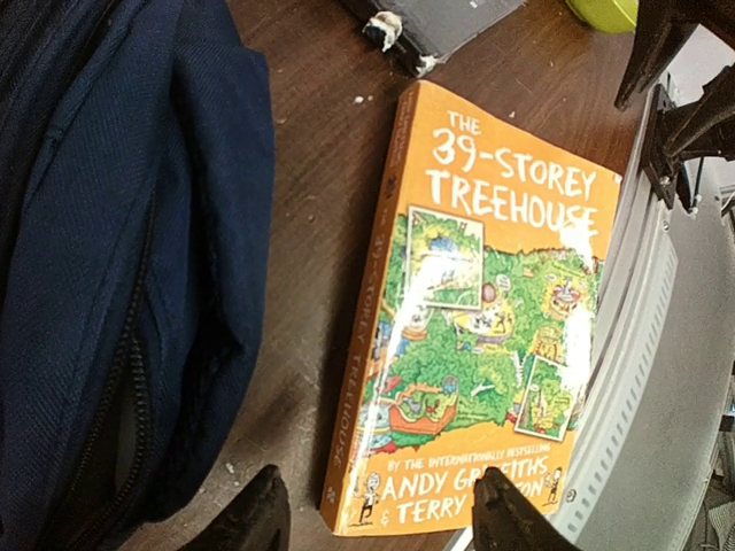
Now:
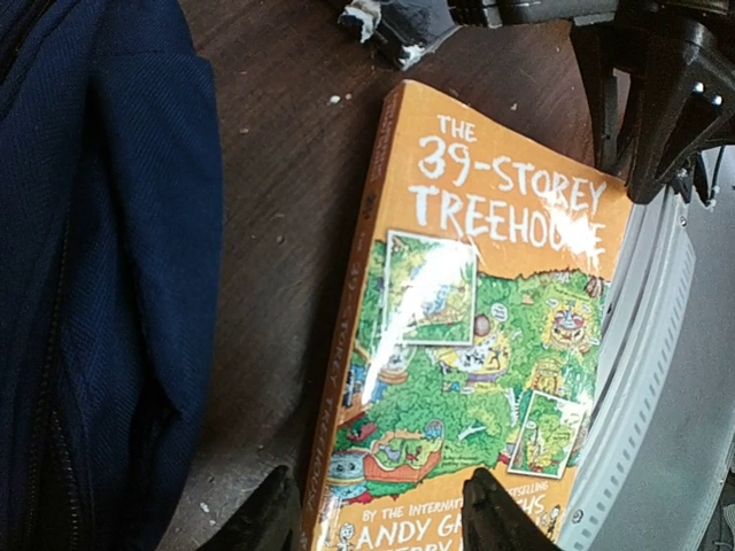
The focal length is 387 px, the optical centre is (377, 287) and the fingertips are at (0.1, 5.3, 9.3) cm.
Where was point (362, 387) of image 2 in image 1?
[388, 342]
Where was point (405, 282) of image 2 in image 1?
[424, 251]
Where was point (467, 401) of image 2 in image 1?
[478, 360]
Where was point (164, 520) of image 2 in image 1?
[208, 464]
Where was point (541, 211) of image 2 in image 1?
[539, 196]
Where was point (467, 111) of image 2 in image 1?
[473, 109]
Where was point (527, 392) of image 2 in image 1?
[530, 356]
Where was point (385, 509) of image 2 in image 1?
[407, 459]
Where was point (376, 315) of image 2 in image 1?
[399, 278]
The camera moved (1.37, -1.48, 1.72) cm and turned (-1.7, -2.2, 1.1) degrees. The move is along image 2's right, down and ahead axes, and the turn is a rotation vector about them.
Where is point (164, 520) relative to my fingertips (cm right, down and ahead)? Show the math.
Same point in image 1: (208, 464)
Lens distortion: too large to triangulate
Depth by eye ≈ 7.5 cm
Right of the camera ≈ -5.3 cm
Down from the camera ≈ 5.8 cm
Offset = (right, down, depth) − fingertips = (-5.3, 5.8, 7.5) − (0.1, 5.3, 9.3) = (-5.4, 0.5, -1.8) cm
If I closed now, would that point be between the fingertips? no
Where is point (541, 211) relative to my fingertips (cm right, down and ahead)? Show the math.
Same point in image 1: (539, 196)
Lens distortion: too large to triangulate
Depth by eye ≈ 15.8 cm
Right of the camera ≈ 7.2 cm
Down from the camera ≈ -3.3 cm
Offset = (right, down, depth) − fingertips = (7.2, -3.3, 15.8) − (0.1, 5.3, 9.3) = (7.1, -8.6, 6.5) cm
If I closed now, would that point be between the fingertips? no
